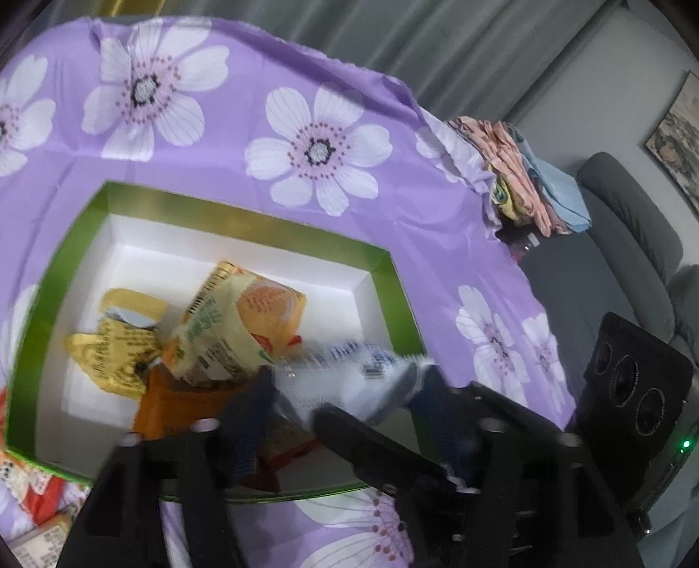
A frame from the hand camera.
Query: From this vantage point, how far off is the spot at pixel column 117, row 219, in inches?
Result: Roughly 6.6 inches.
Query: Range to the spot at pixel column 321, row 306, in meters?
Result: Around 0.272 meters.
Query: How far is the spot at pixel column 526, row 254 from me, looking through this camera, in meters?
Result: 0.645 meters or so.
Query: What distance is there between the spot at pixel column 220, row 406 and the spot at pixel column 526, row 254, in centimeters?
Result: About 76.7 centimeters, straight-line.
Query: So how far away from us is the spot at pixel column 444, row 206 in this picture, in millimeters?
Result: Roughly 499 millimeters from the viewpoint.
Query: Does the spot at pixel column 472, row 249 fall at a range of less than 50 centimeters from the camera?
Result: No.
